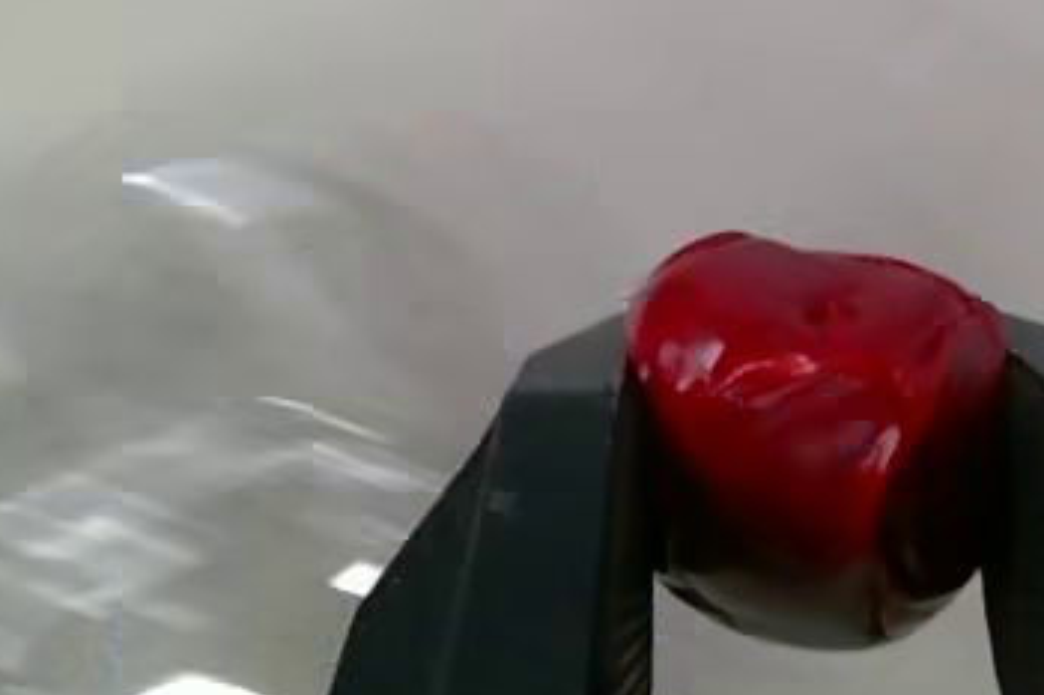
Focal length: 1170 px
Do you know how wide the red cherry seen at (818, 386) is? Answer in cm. 2.3 centimeters
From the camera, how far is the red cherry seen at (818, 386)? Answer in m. 0.075 meters
